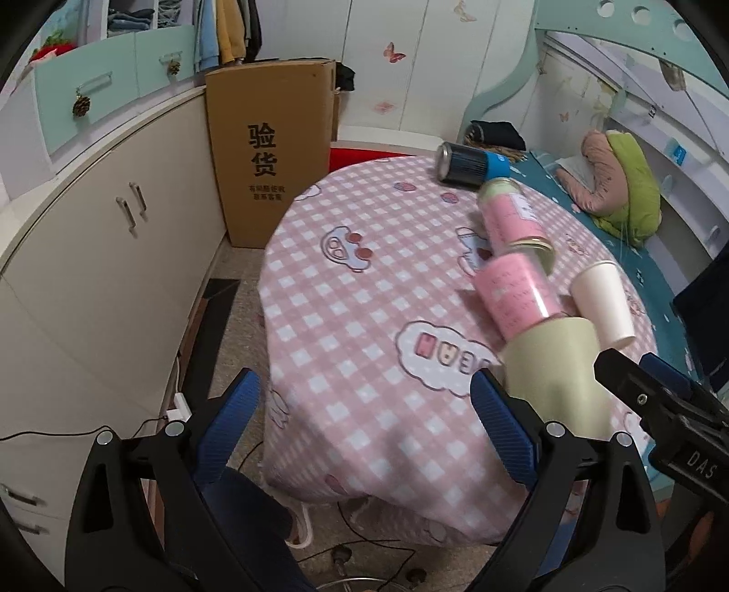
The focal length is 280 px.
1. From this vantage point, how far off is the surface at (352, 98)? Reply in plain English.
The distance between the camera and the surface at (352, 98) comes out to 132.3 cm.
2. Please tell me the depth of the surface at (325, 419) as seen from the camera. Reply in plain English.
Measured from the camera, the surface at (325, 419) is 17.1 cm away.
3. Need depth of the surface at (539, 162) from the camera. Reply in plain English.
The range from the camera to the surface at (539, 162) is 145.5 cm.
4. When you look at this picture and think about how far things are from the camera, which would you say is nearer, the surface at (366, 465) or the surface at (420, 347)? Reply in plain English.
In this photo, of the surface at (366, 465) and the surface at (420, 347), the one closer to the camera is the surface at (366, 465).
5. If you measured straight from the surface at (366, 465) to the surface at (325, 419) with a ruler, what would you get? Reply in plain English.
The distance from the surface at (366, 465) to the surface at (325, 419) is 4.1 cm.
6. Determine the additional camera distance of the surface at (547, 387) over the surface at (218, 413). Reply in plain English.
The surface at (547, 387) is more remote from the camera than the surface at (218, 413) by 6.6 cm.
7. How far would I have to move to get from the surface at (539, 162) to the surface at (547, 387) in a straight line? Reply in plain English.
The vector from the surface at (539, 162) to the surface at (547, 387) has a length of 191.9 cm.
